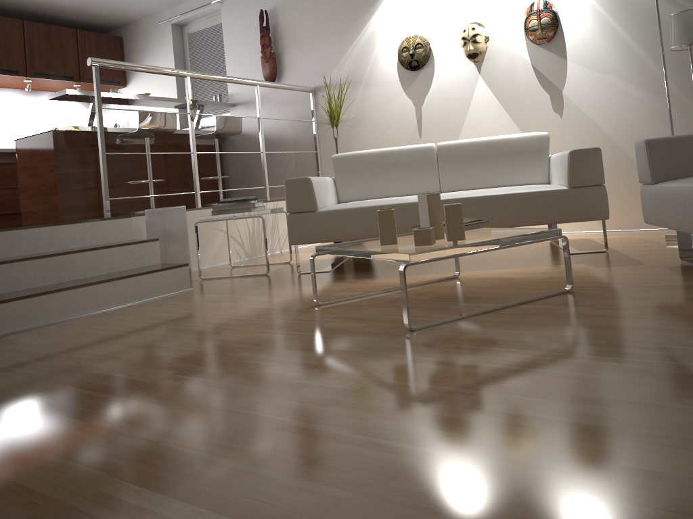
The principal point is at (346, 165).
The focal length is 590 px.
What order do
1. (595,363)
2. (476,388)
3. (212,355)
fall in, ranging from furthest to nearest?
(212,355) > (595,363) > (476,388)

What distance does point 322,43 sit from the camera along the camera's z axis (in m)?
5.67

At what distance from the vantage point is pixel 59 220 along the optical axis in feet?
15.9

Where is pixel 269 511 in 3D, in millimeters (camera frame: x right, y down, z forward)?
(-119, 533, 911)

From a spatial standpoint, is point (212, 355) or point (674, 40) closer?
point (212, 355)

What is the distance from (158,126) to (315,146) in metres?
1.47

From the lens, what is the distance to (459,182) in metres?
3.87

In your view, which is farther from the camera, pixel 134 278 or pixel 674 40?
pixel 674 40

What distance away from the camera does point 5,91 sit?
6.87 metres

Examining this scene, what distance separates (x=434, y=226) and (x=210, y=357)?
0.96 meters

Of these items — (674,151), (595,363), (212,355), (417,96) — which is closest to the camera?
(595,363)

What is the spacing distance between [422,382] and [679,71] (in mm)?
3429

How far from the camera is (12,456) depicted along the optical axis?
122 centimetres

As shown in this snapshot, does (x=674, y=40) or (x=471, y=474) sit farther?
(x=674, y=40)

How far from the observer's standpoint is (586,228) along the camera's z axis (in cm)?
431

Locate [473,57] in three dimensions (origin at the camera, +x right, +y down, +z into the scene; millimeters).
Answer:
(1006, -850, 4698)

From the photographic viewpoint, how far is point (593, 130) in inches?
168

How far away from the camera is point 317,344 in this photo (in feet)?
6.18

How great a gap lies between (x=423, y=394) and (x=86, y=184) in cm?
446

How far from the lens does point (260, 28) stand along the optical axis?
6.03 meters

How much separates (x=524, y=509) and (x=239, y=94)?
5790mm

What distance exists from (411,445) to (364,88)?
14.7ft

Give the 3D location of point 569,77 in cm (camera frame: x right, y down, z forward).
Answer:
(164, -64, 435)
